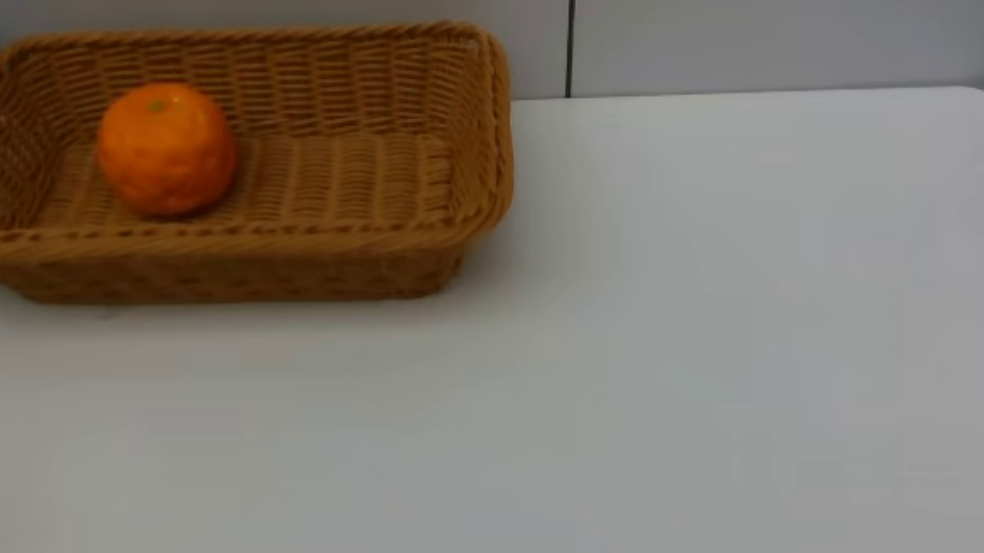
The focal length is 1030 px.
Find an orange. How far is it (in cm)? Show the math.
Position in the image: (164, 147)
Opposite edges: (140, 86), (191, 214)
Size in the image = √((191 - 140)² + (214 - 86)²) = 138 px
Actual size ≈ 7.3 cm
Depth = focal length × actual size / size in the image = 1030 × 7.3 / 138 = 54.5 cm
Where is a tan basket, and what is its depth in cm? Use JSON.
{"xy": [431, 223], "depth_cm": 48.8}
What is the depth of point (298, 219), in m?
0.59
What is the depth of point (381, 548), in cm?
44.8
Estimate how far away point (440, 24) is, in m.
0.59
